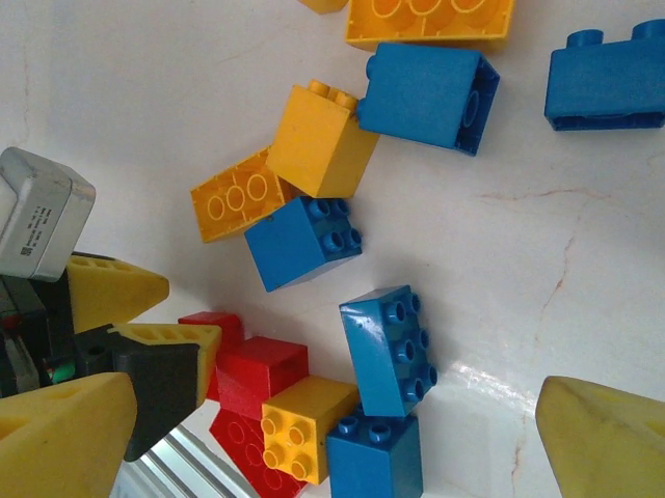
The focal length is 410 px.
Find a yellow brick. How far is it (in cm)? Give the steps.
Location: (298, 415)
Endpoints: (282, 470), (321, 378)
Apparent span = √((321 - 282)² + (470 - 378)²) = 100 px
True span ≈ 4.7 cm
Depth = focal length · true span / apparent span = 410 · 4.7 / 100 = 19.3 cm
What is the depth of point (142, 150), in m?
0.287
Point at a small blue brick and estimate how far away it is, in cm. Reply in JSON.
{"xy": [375, 462], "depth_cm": 16.9}
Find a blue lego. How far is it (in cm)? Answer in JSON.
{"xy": [389, 342], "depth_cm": 16.1}
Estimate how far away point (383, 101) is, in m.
0.150
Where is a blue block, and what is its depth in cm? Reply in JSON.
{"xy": [430, 93], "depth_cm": 14.0}
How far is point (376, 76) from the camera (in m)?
0.151
